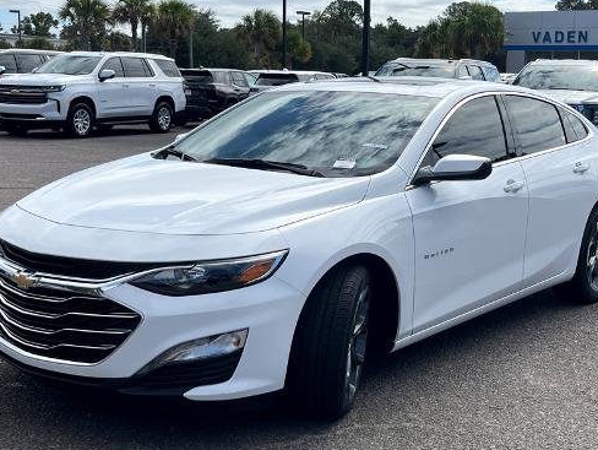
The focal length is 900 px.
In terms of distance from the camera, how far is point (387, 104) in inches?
201

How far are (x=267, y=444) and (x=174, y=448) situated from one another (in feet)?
1.29

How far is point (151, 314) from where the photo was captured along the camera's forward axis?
3.49 m

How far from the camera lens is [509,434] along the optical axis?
4047mm

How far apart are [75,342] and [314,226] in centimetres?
110

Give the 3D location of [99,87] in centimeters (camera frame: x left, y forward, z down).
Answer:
(432, 1958, -298)

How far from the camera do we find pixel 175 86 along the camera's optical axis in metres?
21.7

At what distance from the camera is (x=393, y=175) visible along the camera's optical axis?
14.6ft

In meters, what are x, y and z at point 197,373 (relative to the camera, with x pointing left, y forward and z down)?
(0.40, 3.58, 0.58)

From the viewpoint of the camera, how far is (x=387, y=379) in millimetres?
4741

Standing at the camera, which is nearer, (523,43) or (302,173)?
(302,173)

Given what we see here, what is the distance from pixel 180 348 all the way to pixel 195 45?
6449 centimetres

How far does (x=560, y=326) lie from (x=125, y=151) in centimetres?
1217

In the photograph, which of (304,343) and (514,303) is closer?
(304,343)

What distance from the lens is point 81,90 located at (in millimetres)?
19105

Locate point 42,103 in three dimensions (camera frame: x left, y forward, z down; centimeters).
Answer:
(528, 1859, -249)

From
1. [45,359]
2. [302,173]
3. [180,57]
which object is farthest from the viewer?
[180,57]

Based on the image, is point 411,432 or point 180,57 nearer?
point 411,432

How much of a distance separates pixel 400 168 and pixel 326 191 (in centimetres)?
54

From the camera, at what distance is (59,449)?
3.76m

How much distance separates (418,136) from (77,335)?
208 centimetres

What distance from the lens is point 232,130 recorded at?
5292mm

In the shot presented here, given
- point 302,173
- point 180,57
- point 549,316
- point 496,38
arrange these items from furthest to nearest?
1. point 180,57
2. point 496,38
3. point 549,316
4. point 302,173
